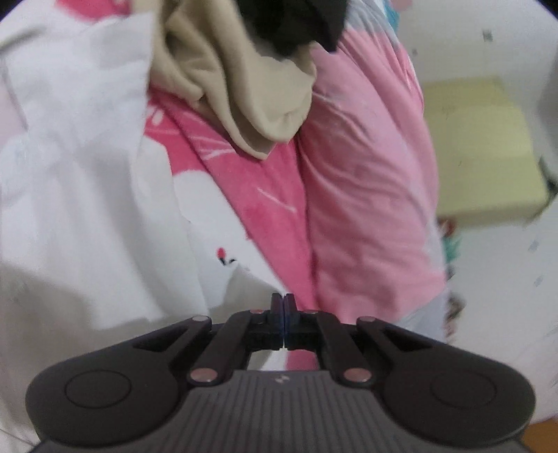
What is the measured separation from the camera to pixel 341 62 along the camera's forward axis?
0.923 ft

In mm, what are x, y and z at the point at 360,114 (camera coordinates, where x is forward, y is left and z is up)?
(296, -98, 160)

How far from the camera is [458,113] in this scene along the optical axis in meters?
1.145

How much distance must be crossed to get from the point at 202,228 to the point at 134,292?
70 millimetres

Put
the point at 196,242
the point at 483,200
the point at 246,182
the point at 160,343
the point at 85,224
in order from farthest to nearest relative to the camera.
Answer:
the point at 483,200, the point at 246,182, the point at 196,242, the point at 85,224, the point at 160,343

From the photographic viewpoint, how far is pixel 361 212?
324mm

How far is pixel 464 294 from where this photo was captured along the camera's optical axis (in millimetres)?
1357

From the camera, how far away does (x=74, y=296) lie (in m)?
0.093

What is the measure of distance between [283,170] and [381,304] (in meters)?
0.221

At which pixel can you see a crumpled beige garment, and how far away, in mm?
(244, 90), 175 mm

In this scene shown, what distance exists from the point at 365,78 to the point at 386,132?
0.082m

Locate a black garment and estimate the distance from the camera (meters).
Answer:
(296, 24), 0.186 meters

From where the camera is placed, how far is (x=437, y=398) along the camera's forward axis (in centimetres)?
4.6

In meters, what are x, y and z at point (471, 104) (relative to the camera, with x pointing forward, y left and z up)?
(1.096, -1.123, 0.811)

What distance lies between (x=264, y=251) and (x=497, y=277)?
67.47 inches

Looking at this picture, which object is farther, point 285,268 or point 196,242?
point 285,268

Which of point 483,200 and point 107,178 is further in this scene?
point 483,200

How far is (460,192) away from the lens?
109.6 cm

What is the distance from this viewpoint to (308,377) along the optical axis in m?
0.061
